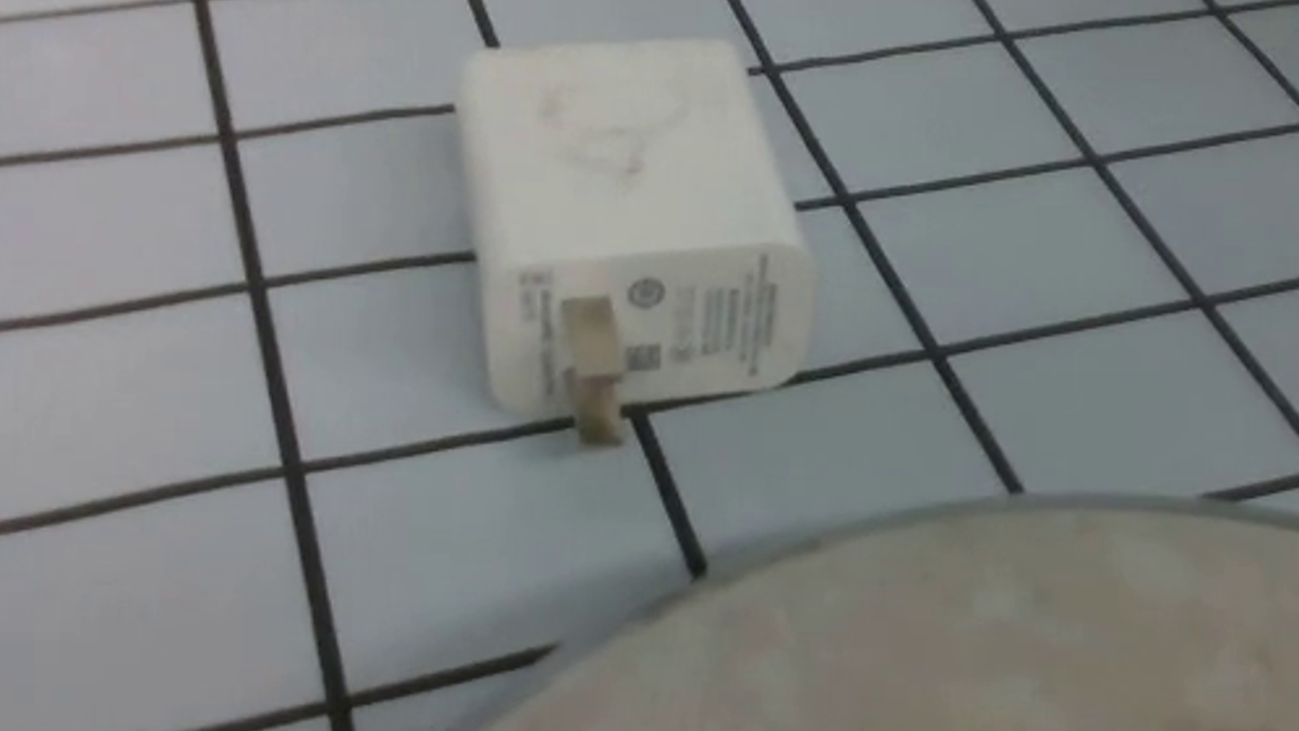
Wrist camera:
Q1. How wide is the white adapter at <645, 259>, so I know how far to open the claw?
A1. 45 mm

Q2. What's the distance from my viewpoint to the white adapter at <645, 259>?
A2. 216 mm

